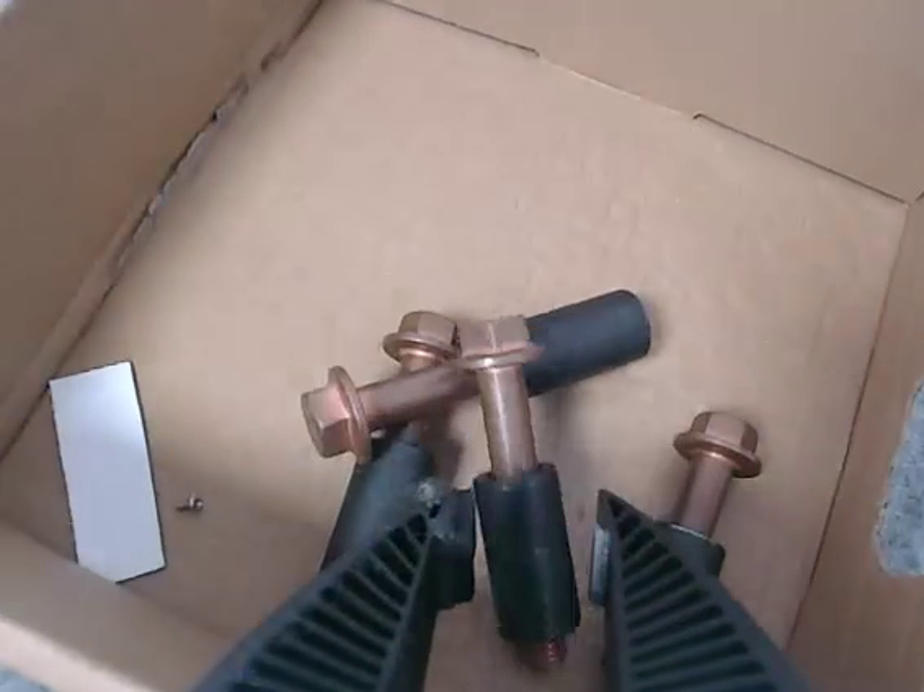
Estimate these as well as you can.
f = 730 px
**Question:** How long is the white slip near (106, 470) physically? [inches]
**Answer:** about 2.0 inches

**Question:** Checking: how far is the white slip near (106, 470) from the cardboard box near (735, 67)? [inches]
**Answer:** about 7.2 inches

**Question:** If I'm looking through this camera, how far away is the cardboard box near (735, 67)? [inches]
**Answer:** about 7.7 inches

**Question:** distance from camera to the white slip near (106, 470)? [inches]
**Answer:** about 6.6 inches

